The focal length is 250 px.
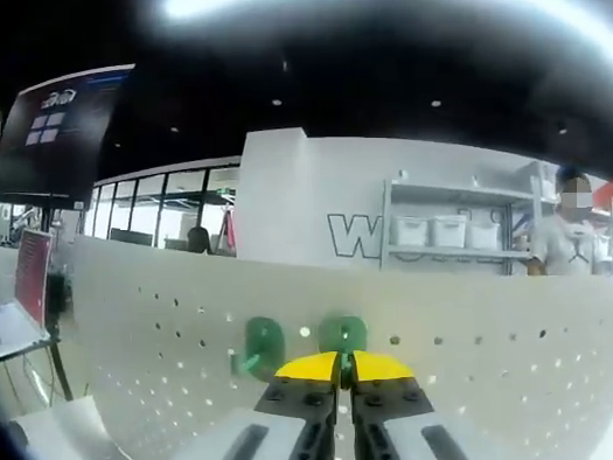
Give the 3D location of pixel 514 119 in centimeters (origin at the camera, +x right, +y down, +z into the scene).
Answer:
(216.3, -123.5, 174.3)

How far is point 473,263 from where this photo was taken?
2135 mm

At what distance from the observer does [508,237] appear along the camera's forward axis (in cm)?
206.6

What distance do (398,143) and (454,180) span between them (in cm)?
78.2

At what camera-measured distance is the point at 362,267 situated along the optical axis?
2.555 m

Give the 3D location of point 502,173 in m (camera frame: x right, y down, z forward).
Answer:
(2.288, -0.707, 2.193)

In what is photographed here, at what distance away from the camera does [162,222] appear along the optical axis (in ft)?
13.327

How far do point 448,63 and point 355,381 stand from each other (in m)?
2.334

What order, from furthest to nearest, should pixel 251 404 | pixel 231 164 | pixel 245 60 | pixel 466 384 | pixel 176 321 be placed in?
pixel 231 164 → pixel 245 60 → pixel 176 321 → pixel 251 404 → pixel 466 384

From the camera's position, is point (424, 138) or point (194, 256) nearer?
point (194, 256)

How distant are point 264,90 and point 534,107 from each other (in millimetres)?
2836

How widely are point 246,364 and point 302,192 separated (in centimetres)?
264.4

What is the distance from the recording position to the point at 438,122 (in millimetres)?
2230

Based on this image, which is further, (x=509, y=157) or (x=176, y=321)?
(x=509, y=157)

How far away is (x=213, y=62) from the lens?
1845mm

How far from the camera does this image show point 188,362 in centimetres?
15.4

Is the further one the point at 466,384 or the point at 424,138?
the point at 424,138

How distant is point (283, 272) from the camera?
0.462 feet

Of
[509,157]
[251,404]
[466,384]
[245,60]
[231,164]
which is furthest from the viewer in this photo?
[231,164]

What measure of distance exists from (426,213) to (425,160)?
639mm

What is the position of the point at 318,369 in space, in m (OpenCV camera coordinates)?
(0.003, 0.054, 0.085)

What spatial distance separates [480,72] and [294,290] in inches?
95.57

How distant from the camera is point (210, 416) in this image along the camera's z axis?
0.145 m
